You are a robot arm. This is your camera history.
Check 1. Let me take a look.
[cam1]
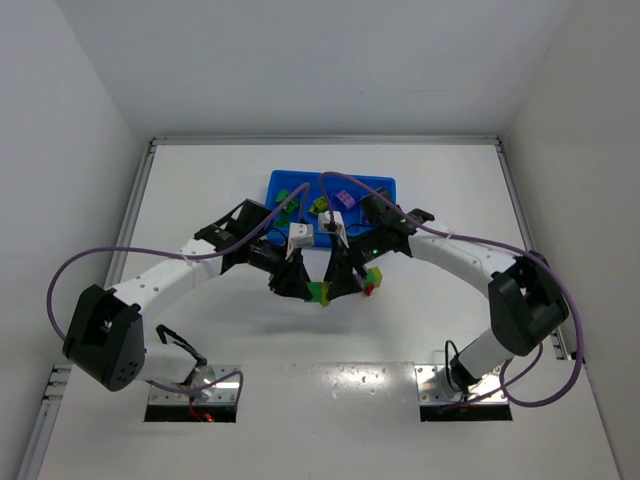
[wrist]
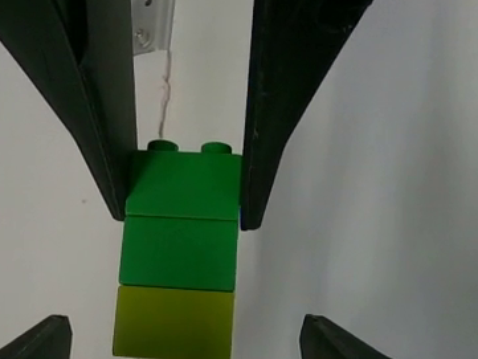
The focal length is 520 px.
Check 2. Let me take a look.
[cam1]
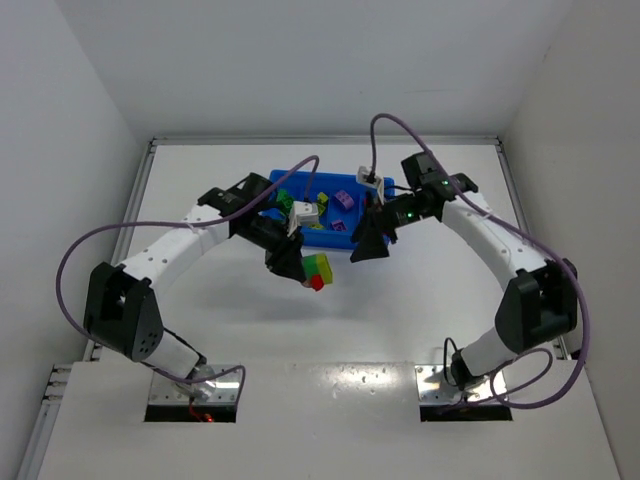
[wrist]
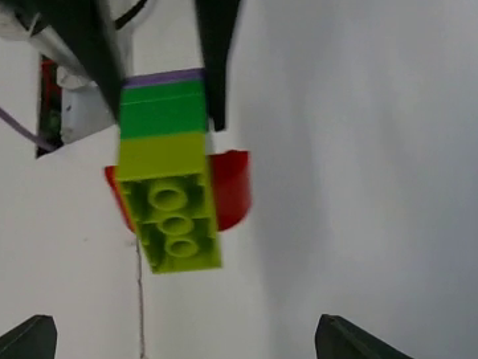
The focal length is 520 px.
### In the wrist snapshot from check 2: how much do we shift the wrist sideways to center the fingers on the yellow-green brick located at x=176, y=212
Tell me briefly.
0.3 cm left.

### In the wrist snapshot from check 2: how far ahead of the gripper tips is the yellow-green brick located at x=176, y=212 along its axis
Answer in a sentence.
I'd say 6.0 cm.

